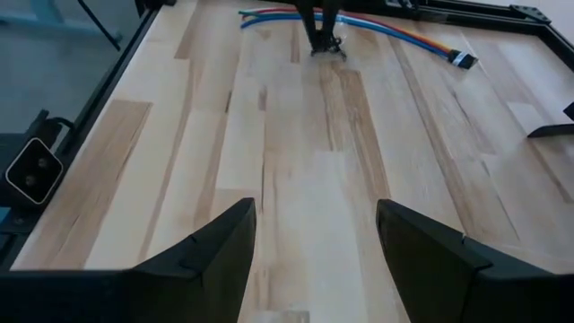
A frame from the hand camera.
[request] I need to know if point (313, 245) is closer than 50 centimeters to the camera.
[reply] yes
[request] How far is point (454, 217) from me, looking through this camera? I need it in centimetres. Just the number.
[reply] 29.6
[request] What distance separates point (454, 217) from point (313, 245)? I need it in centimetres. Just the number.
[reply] 15.3
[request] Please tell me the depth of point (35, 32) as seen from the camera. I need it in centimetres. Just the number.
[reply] 177.0
